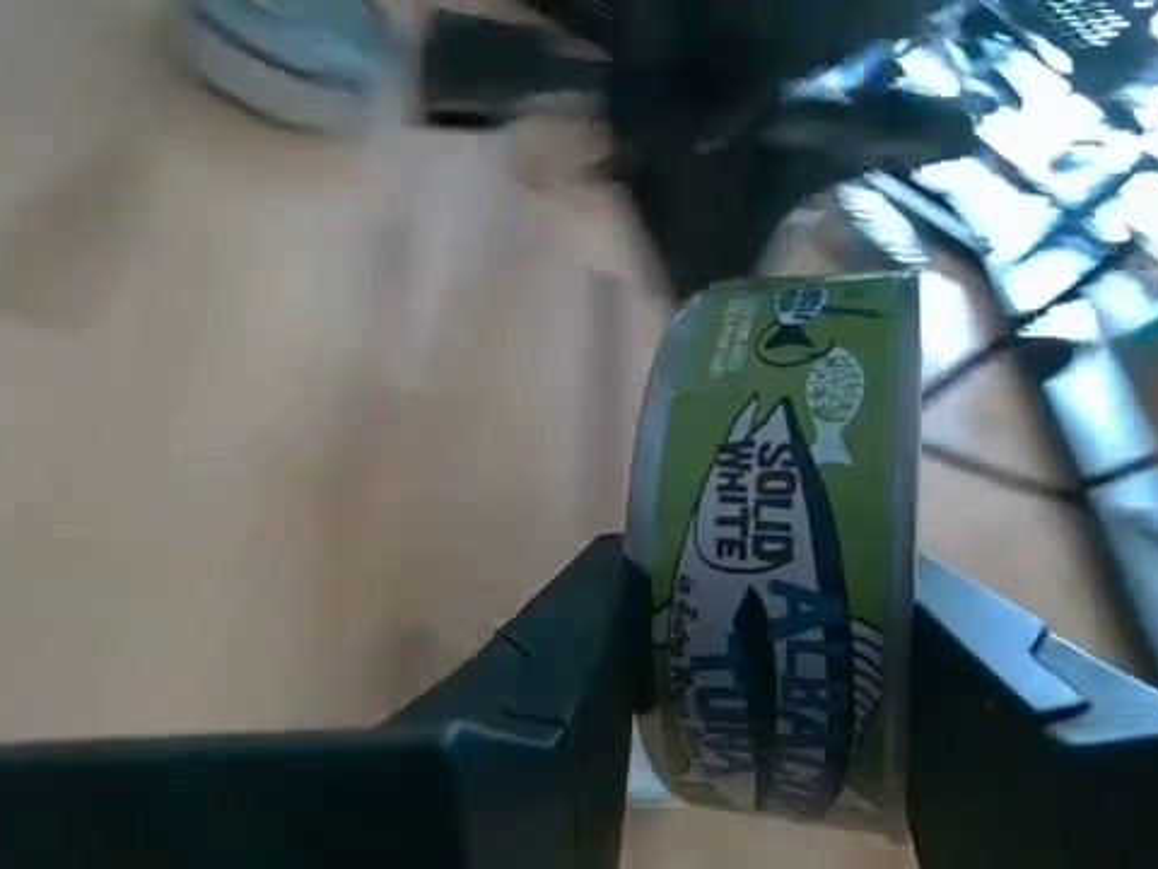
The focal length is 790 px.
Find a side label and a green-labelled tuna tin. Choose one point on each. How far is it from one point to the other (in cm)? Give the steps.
Side label: at (768, 486), depth: about 8.7 cm
Green-labelled tuna tin: at (780, 532), depth: about 8.5 cm
Difference in the image plane: about 0.5 cm
Depth difference = 8.7 - 8.5 = 0.2 cm
Straight-line distance = sqrt(difference in the image plane^2 + depth difference^2) = sqrt(0.5^2 + 0.2^2) = 0.5 cm
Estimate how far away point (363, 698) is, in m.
0.235
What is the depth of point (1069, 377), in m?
0.665
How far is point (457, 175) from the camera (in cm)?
38.5
